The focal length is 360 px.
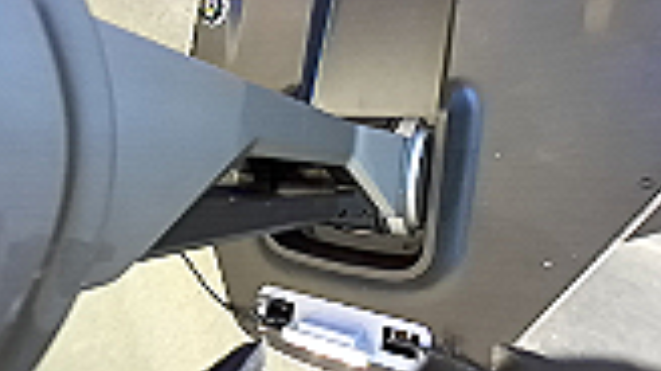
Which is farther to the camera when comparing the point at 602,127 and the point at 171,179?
the point at 602,127

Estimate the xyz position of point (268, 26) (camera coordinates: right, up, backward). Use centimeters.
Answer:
(-9.2, 23.4, -53.4)

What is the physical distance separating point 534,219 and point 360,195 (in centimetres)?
17.3

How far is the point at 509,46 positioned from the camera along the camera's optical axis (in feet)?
1.245

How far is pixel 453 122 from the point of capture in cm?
37.8

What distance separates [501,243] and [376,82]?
0.254 metres

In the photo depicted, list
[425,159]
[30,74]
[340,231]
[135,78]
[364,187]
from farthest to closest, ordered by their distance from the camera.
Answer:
[340,231] > [425,159] > [364,187] > [135,78] > [30,74]

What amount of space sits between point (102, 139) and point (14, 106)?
2.2 centimetres

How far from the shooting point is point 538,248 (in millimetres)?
348

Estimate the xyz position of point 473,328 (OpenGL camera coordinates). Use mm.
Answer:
(143, -143, -364)

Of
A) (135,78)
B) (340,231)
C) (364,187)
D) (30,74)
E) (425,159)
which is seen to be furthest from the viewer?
(340,231)

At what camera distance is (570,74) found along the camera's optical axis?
1.170 ft

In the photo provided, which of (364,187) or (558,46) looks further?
(558,46)

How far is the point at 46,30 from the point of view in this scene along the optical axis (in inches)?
3.55

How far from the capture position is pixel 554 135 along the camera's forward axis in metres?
0.355

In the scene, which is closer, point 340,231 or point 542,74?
point 542,74

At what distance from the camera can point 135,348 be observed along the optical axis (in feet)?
3.657

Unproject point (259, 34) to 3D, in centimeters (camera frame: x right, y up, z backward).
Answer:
(-10.4, 22.4, -53.8)

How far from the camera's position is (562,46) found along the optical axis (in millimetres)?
362

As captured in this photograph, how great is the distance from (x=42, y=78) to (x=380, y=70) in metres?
0.439

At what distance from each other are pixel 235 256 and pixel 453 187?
12.43 inches

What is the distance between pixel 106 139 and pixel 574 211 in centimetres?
37.8

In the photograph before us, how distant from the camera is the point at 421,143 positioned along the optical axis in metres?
0.347
